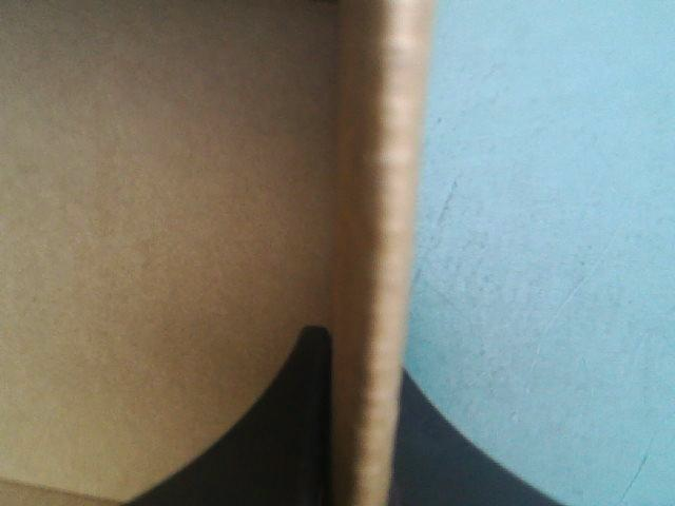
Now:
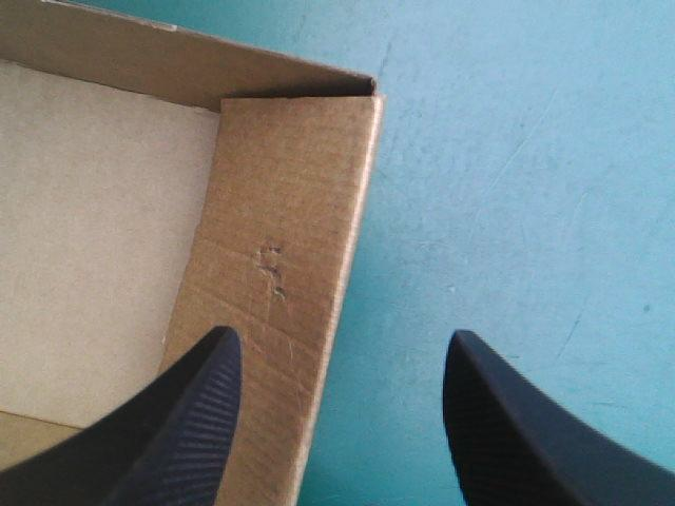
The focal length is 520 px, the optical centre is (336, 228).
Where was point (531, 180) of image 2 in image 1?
[592, 315]
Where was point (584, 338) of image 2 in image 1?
[649, 480]
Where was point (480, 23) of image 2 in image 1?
[541, 168]
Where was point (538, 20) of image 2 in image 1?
[596, 167]
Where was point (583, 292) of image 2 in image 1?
[648, 432]
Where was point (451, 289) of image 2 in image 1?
[513, 418]
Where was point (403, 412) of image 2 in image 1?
out of view
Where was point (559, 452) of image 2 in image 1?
on the gripper
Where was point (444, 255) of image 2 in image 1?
[506, 383]
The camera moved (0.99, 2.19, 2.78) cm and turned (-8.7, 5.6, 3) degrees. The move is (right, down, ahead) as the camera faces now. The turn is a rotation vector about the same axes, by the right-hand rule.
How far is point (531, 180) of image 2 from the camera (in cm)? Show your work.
Match in image 1: (592, 315)
Lens distortion: small
Without the rotation = (592, 315) rotated by (8.7, -5.6, -3) degrees = (531, 222)
Shift in y = 222 − 180 = 42 px
Pixels from centre = 222 − 228 = -6 px
Depth = (focal length × move down − pixels from centre × move ahead) / shift = (520 × 2.19 − (-6) × 2.78) / 42 = (1138.8 − (-16.68)) / 42 = 1155.48 / 42 = 27.5 cm
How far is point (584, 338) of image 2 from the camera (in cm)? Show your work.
Match in image 1: (649, 480)
Lens distortion: small
Without the rotation = (649, 480) rotated by (8.7, -5.6, -3) degrees = (578, 365)
Shift in y = 365 − 338 = 27 px
Pixels from centre = 365 − 228 = 137 px
Depth = (focal length × move down − pixels from centre × move ahead) / shift = (520 × 2.19 − 137 × 2.78) / 27 = (1138.8 − 380.86) / 27 = 757.94 / 27 = 28.1 cm
